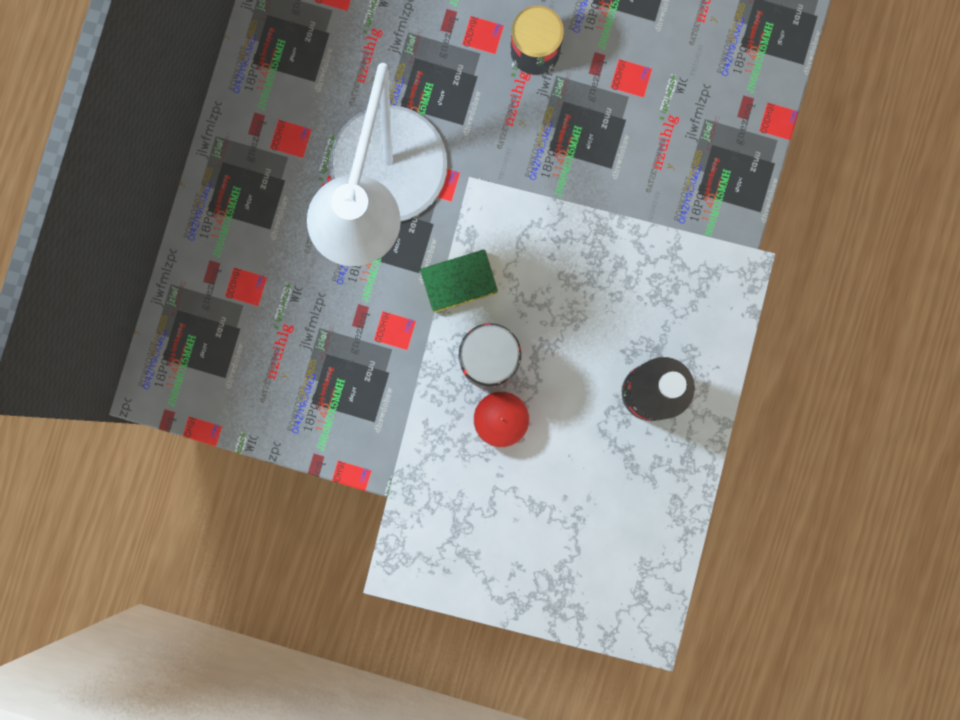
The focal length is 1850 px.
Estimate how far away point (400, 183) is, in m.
2.429
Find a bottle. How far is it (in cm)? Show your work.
Position in the image: (658, 389)
Endpoints: (645, 363), (671, 417)
Size in the image = sqrt((671 - 645)**2 + (417 - 363)**2) = 60 px
Physical size ~ 7.2 cm
Distance = focal length * physical size / size in the image = 1850 * 7.2 / 60 = 222.0 cm
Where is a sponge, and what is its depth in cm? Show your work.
Position in the image: (459, 280)
Endpoints: (426, 290), (491, 270)
Size in the image = sqrt((491 - 426)**2 + (290 - 270)**2) = 68 px
Physical size ~ 8.9 cm
Distance = focal length * physical size / size in the image = 1850 * 8.9 / 68 = 242.1 cm
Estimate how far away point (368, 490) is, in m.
2.428
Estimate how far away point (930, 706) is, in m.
3.245
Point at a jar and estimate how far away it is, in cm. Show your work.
Position in the image: (489, 356)
Endpoints: (467, 379), (512, 333)
Size in the image = sqrt((512 - 467)**2 + (379 - 333)**2) = 64 px
Physical size ~ 8.1 cm
Distance = focal length * physical size / size in the image = 1850 * 8.1 / 64 = 234.1 cm
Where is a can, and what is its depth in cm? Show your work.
Position in the image: (536, 39)
Endpoints: (511, 36), (561, 44)
Size in the image = sqrt((561 - 511)**2 + (44 - 36)**2) = 51 px
Physical size ~ 6.4 cm
Distance = focal length * physical size / size in the image = 1850 * 6.4 / 51 = 232.2 cm
